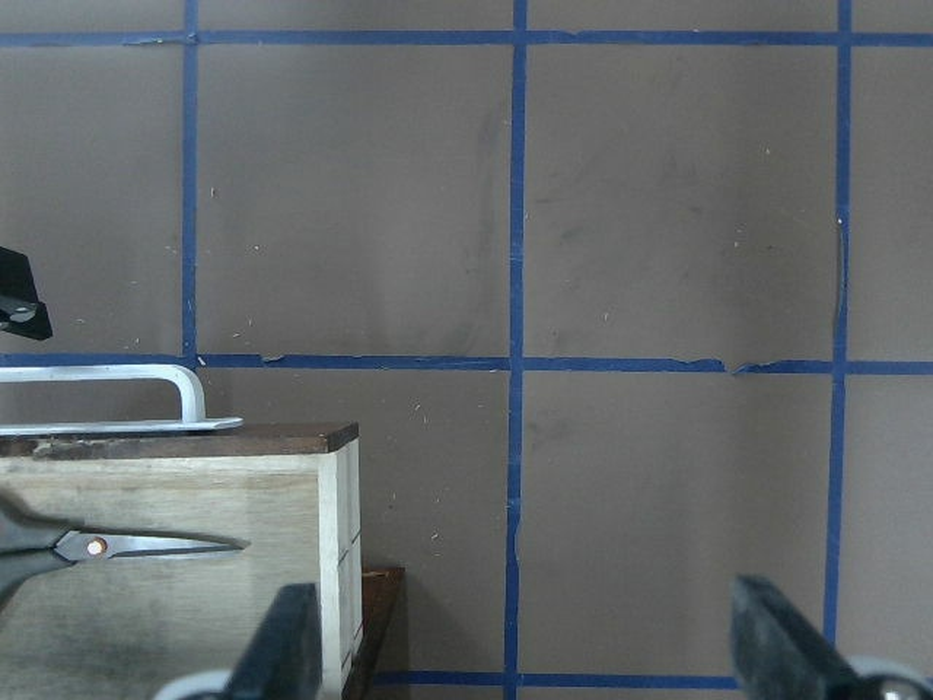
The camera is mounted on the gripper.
How far is the fingertip position from the scissors at (37, 546)? -> 0.318 meters
